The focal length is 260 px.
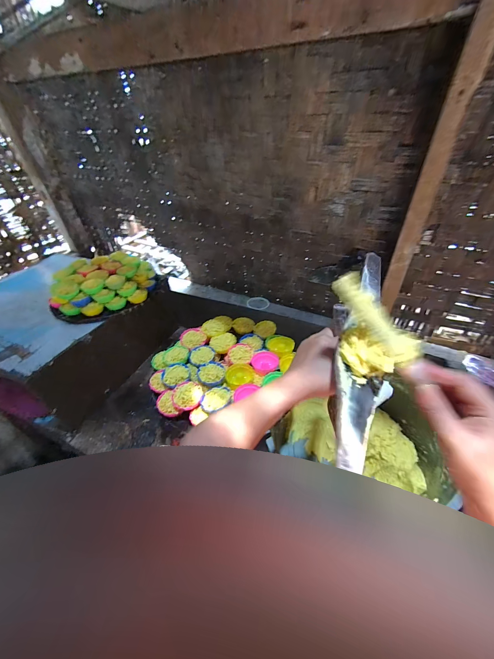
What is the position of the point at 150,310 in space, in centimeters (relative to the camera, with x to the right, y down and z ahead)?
(-31.8, -6.2, 84.9)

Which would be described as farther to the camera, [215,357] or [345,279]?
[215,357]

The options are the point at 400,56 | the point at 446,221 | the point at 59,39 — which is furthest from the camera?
the point at 59,39

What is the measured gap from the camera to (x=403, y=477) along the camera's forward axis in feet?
1.905

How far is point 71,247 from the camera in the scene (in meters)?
1.353

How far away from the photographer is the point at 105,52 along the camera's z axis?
0.734 meters

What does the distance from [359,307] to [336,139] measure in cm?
58.3

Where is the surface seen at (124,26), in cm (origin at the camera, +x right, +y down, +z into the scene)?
(-31.0, -77.0, 65.3)

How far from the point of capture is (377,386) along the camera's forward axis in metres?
0.274

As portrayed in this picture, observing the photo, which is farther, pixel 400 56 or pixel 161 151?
pixel 161 151

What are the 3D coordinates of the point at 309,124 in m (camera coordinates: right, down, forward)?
(0.152, -0.495, 0.622)

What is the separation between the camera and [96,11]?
2.201 ft

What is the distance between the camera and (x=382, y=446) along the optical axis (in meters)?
0.621

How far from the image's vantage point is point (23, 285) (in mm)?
943

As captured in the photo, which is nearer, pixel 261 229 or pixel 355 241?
pixel 355 241

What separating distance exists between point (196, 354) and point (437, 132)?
0.650 metres

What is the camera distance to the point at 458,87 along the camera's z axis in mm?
431

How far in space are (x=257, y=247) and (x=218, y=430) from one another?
28.32 inches

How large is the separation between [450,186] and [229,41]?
0.601 metres

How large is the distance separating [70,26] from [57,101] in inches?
10.91

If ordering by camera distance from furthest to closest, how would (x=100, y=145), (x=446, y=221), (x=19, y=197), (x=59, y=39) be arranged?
(x=19, y=197) > (x=100, y=145) > (x=59, y=39) > (x=446, y=221)

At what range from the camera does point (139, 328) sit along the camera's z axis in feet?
2.718

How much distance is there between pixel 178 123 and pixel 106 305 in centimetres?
59.3
